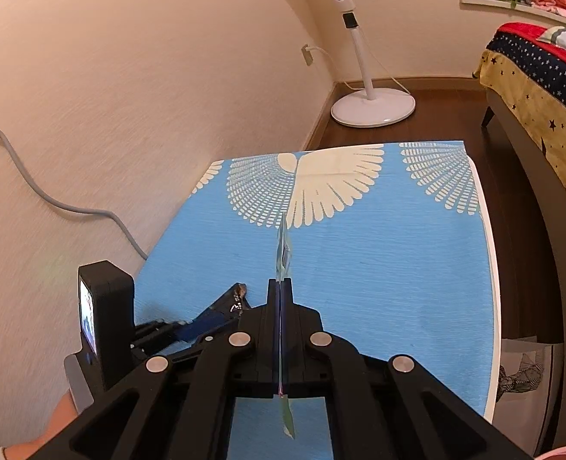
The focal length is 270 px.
Farther one, the wrapper located at (238, 292) or the white fan stand located at (372, 107)?
Answer: My answer is the white fan stand.
Farther one, the cloth located at (408, 268) or the point at (370, 57)?
Answer: My answer is the point at (370, 57).
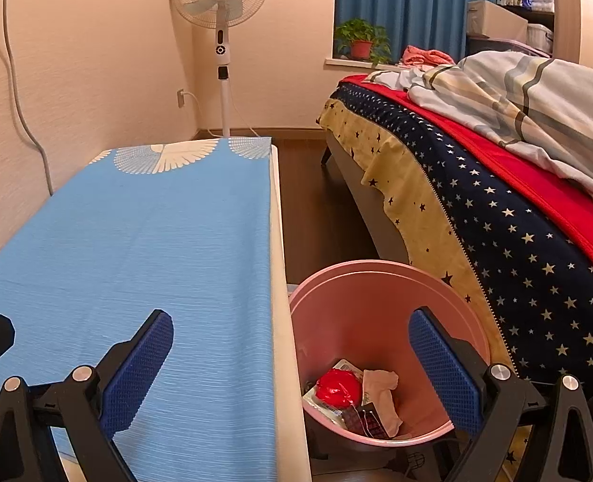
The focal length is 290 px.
Farther one, the point at (133, 66) or the counter located at (285, 348)?
Answer: My answer is the point at (133, 66).
Farther one, the point at (306, 282) or the point at (244, 56)?
Answer: My answer is the point at (244, 56).
